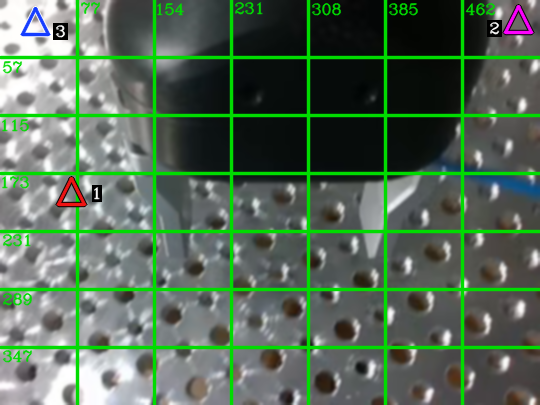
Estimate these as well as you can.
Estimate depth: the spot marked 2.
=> Roughly 22.4 cm.
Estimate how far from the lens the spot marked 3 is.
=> Roughly 23.4 cm.
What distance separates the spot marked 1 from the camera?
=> Roughly 20.4 cm.
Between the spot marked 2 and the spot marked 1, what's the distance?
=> Roughly 19.8 cm.
